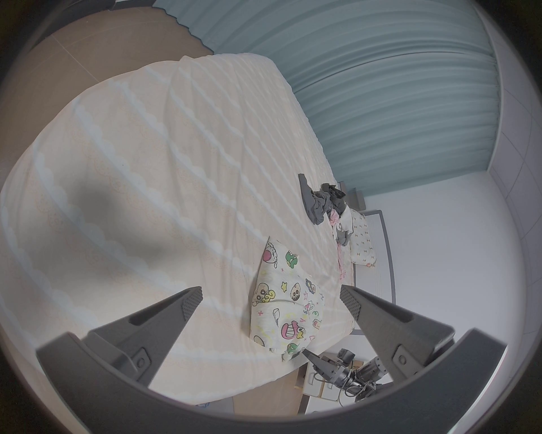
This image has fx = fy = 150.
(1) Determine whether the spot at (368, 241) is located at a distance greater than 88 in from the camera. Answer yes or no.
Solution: no
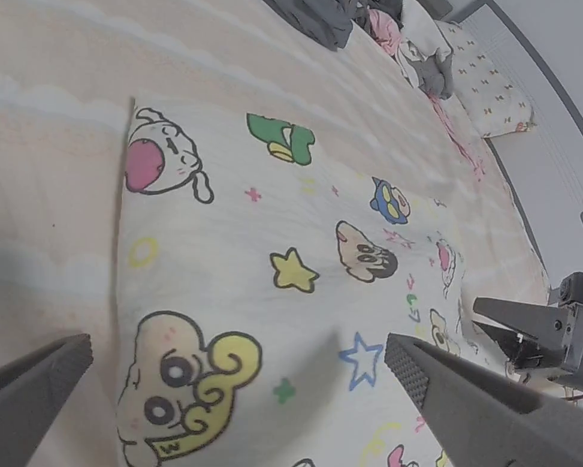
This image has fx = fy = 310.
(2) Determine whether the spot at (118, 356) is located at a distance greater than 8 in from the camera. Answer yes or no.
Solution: no
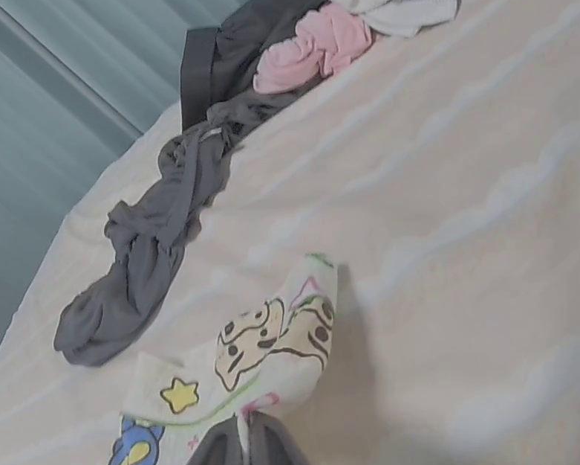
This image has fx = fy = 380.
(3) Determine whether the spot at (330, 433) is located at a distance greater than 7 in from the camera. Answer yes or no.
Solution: no
